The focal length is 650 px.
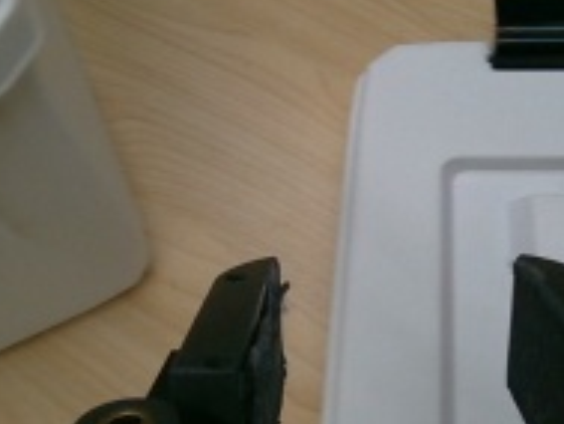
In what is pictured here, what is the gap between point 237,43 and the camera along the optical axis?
328 millimetres

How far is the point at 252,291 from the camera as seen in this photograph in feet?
0.30

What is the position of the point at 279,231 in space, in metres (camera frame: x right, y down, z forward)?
(0.000, 0.008, 0.266)

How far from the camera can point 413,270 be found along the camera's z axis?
0.725ft

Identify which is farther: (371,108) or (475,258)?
(371,108)

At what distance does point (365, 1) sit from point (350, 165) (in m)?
0.12

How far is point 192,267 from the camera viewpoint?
264mm

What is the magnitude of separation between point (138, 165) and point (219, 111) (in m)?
0.04

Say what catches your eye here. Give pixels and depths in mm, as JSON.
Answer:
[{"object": "white lid", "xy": [550, 129], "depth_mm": 240}]

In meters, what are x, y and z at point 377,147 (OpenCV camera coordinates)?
(0.037, -0.024, 0.249)

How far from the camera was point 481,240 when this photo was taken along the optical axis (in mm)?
227

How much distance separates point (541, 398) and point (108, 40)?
12.10 inches

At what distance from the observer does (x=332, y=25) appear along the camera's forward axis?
12.77 inches

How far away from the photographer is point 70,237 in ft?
0.72

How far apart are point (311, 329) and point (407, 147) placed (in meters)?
0.08

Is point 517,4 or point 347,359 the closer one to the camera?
point 347,359

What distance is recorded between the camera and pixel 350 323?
8.48 inches

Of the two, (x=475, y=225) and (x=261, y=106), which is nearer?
(x=475, y=225)
